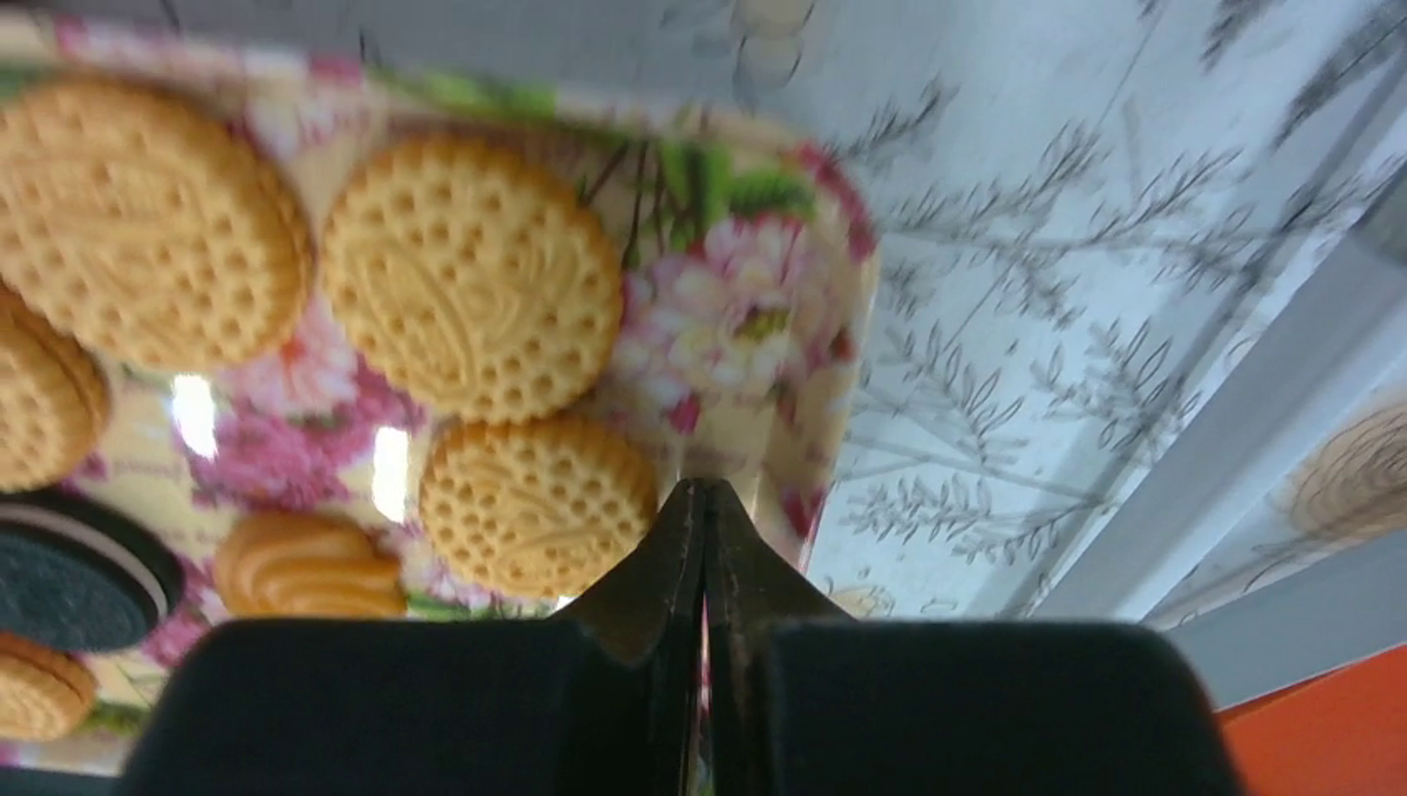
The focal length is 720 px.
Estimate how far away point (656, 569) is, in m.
0.094
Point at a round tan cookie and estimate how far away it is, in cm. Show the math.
Position in the image: (472, 264)
Edges: (335, 204), (607, 354)
Size in the image = sqrt((607 - 335)**2 + (354 - 204)**2) = 311 px
Actual size ~ 4.7 cm
Distance from the camera = focal length * actual size / size in the image = 720 * 4.7 / 311 = 10.9 cm
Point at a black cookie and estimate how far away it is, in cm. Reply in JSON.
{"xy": [90, 572], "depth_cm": 15.8}
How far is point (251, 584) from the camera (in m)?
0.158
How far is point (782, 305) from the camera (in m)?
0.124
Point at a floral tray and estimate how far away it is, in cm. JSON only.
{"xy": [291, 431], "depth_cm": 14.6}
